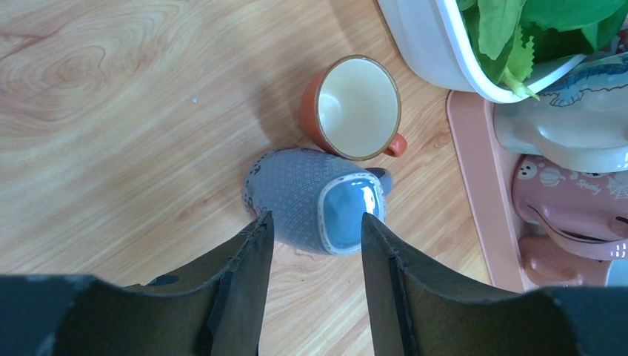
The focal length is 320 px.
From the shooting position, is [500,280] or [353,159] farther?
[500,280]

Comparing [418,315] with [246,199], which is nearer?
[418,315]

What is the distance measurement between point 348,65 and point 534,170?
0.25m

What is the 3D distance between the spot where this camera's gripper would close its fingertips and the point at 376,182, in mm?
41

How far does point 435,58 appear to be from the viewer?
0.768 feet

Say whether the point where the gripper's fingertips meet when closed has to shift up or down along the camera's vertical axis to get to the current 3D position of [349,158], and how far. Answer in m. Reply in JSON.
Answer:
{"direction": "up", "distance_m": 0.031}

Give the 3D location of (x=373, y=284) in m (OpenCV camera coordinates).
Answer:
(0.019, 0.036, 0.112)

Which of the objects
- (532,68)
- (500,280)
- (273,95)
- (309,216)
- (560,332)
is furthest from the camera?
(500,280)

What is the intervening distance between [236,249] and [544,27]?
0.854 ft

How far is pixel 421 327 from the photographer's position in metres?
0.06

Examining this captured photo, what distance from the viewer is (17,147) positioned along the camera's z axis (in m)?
0.17

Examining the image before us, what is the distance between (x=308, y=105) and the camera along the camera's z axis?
19.6 centimetres

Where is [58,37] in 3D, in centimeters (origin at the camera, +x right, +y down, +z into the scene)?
(-14.1, -7.7, 17.0)

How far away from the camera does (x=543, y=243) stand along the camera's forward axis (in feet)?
1.11

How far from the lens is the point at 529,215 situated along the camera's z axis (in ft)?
1.09

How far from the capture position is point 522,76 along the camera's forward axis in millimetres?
245

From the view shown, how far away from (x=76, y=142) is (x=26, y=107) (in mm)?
27

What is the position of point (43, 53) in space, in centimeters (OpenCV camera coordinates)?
(-14.7, -6.7, 16.8)

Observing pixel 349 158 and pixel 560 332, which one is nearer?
pixel 560 332

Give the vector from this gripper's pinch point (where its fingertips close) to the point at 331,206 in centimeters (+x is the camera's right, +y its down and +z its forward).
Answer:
(0.7, -0.5, 0.9)

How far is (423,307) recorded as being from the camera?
0.202 feet

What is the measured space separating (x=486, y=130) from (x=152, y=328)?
0.31 metres

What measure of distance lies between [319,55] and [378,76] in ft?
0.20

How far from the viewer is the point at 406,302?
7.3 cm

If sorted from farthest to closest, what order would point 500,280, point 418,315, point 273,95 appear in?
1. point 500,280
2. point 273,95
3. point 418,315

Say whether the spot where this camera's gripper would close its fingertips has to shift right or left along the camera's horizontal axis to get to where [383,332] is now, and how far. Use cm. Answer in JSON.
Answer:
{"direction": "right", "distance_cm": 2.1}

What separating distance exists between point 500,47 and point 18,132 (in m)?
0.29
